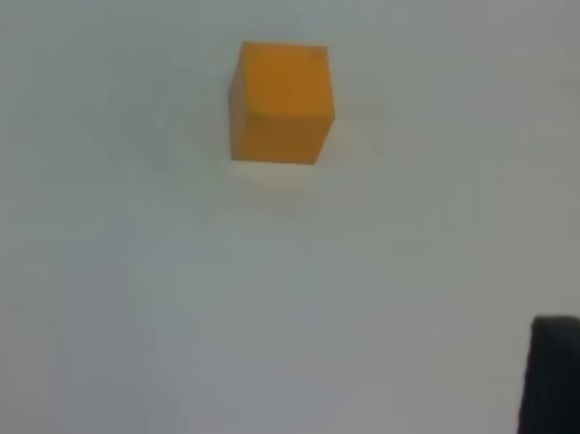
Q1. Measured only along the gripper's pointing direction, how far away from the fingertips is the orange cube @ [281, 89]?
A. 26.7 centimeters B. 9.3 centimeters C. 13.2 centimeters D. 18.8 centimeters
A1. A

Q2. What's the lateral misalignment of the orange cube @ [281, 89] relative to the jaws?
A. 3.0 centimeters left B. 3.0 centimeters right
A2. B

